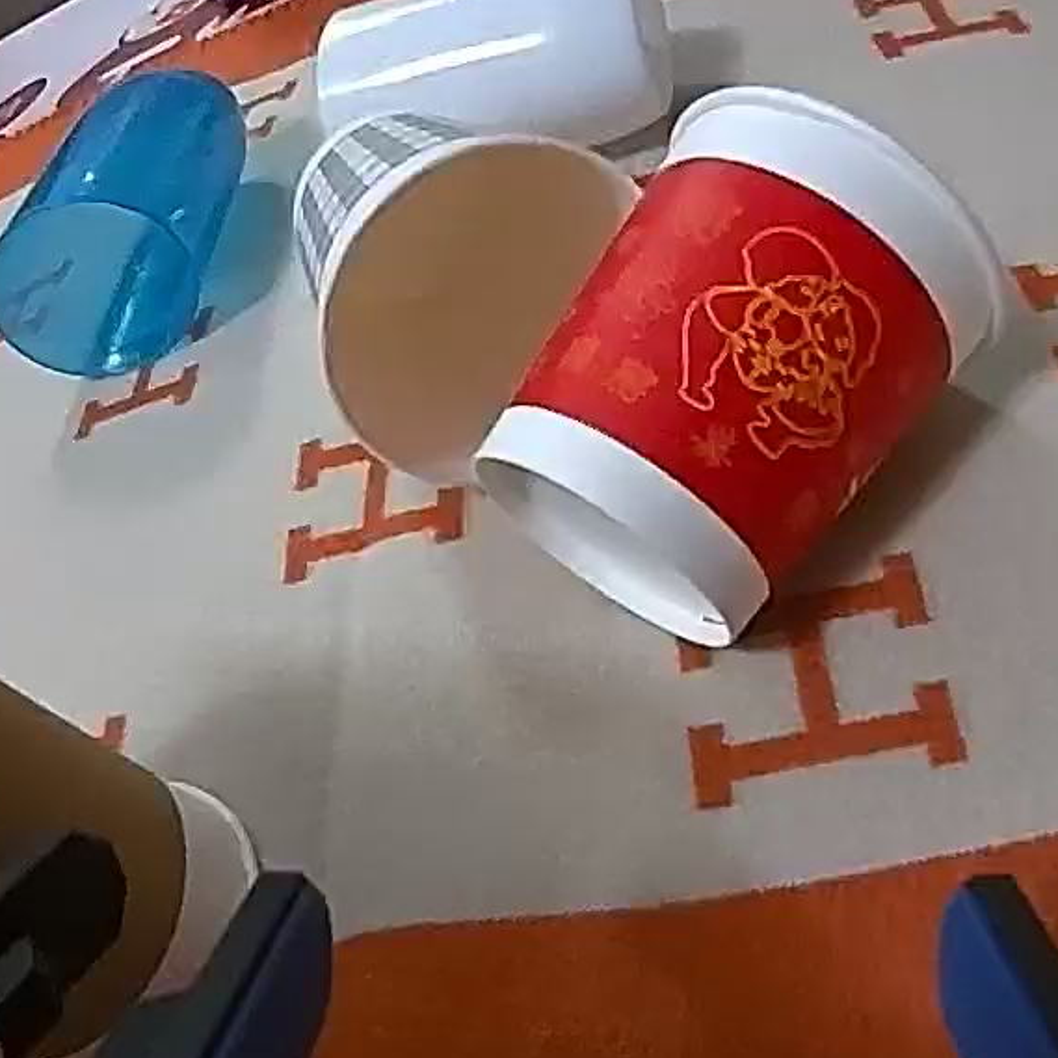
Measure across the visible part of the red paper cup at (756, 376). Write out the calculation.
Physical span ≈ 5.6 cm
Edges: (606, 253), (871, 471)
Span in pixels = √((871 − 606)² + (471 − 253)²) = 343 px
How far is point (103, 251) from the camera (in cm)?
29.4
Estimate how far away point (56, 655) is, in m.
0.257
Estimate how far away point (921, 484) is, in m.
0.209
